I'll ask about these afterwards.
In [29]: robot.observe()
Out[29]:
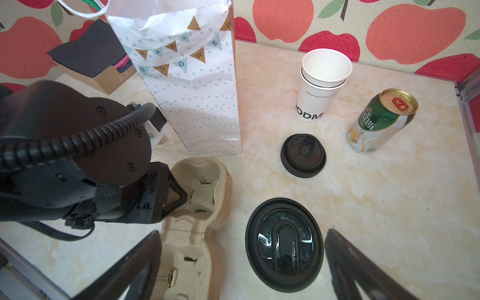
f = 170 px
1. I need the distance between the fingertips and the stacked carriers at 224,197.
14.4cm
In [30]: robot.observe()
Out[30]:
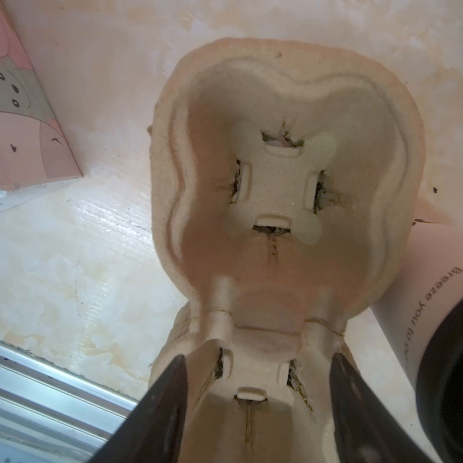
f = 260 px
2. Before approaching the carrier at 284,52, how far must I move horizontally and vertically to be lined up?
1.1cm to the right, then 9.6cm up
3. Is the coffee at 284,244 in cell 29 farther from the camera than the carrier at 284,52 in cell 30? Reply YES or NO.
YES
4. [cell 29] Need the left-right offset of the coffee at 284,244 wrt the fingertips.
4.6cm to the right
